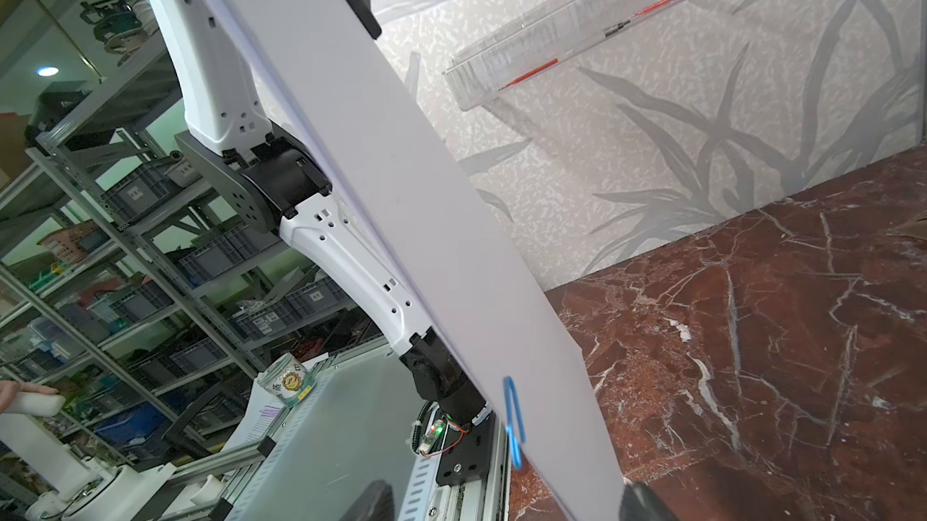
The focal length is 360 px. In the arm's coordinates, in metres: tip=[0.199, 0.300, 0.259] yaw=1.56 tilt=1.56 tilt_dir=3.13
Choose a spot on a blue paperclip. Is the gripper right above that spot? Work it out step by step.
Blue paperclip: pixel (507, 381)
Spot straight below the gripper: below the image
Gap right in the image ≈ -0.004 m
Gap up in the image ≈ 0.051 m
Image right, in the arm's axes = (cos(yaw), sin(yaw)) = (cos(1.56), sin(1.56)) = (0.011, 1.000)
Image up, in the arm's axes = (-sin(yaw), cos(yaw)) = (-1.000, 0.011)
Move = gap right · image right + gap up · image up = -0.004 · (0.011, 1.000) + 0.051 · (-1.000, 0.011) = (-0.051, -0.003) m
New position = tip + move = (0.199, 0.300) + (-0.051, -0.003) = (0.148, 0.297) m
Length of the move = √((-0.051)² + (-0.003)²) = 0.051 m
Lined up (within 0.02 m)? 0.051 ≥ 0.02, so no
